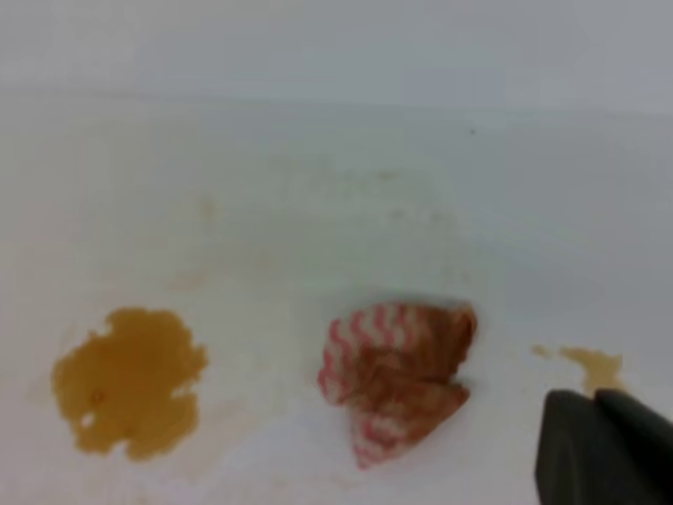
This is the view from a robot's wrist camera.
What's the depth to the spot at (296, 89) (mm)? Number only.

634

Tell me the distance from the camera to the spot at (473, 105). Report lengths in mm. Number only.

603

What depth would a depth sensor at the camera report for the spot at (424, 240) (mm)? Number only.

518

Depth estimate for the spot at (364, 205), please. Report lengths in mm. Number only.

550

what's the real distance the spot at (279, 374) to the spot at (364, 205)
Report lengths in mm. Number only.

173

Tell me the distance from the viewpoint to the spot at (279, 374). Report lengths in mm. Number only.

459

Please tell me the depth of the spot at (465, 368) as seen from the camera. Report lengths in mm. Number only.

445

